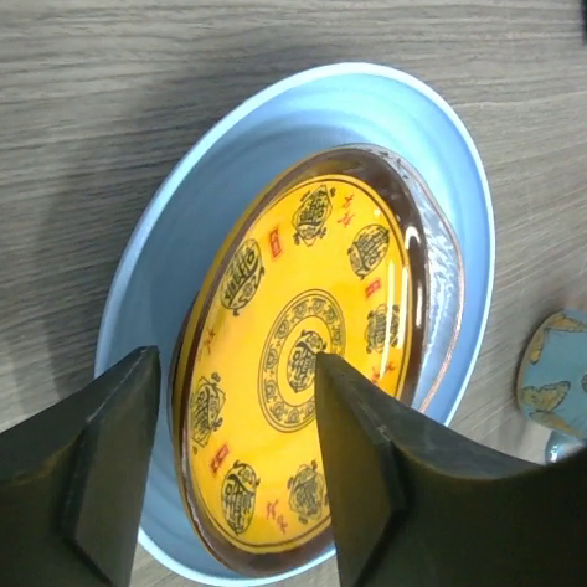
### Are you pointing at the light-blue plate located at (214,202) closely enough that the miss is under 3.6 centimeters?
Yes

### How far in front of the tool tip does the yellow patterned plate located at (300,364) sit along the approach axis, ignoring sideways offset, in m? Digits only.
0.027

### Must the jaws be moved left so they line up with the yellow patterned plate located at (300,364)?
No

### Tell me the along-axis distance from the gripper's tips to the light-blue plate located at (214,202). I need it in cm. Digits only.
4.6

